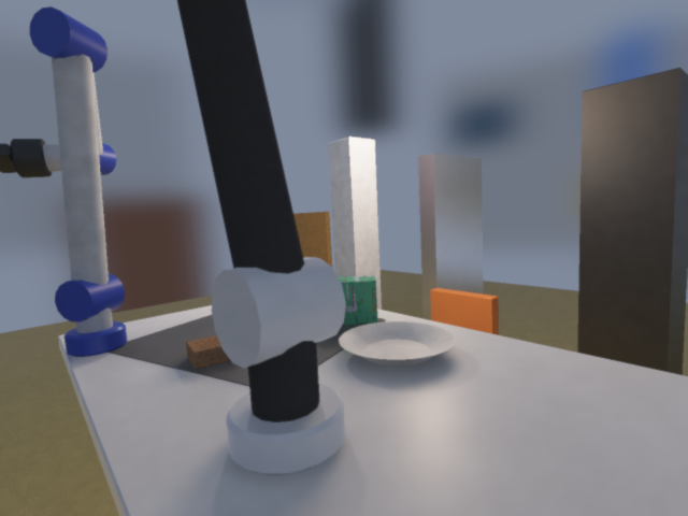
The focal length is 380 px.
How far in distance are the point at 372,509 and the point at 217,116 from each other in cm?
33.3

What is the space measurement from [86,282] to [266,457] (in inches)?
19.20

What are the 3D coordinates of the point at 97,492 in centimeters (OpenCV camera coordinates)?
(-95.9, 91.3, 149.7)

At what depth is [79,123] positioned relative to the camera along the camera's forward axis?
0.598 meters

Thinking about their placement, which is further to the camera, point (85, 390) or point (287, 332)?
point (85, 390)

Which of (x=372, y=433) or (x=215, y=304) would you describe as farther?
(x=372, y=433)

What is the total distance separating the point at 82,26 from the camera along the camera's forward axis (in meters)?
0.591

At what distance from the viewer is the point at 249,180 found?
327 millimetres

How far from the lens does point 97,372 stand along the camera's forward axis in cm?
55.8

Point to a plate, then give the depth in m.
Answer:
(397,342), 0.606 m

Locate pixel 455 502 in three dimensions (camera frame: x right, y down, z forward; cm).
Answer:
(8.0, 17.6, 27.6)

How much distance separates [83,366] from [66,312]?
3.88 inches

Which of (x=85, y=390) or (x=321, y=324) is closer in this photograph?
(x=321, y=324)

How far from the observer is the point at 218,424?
0.399 meters

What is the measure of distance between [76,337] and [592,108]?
7.212ft

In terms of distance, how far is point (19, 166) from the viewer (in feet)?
2.362

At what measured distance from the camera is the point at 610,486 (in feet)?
0.931

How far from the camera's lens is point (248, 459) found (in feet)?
1.038
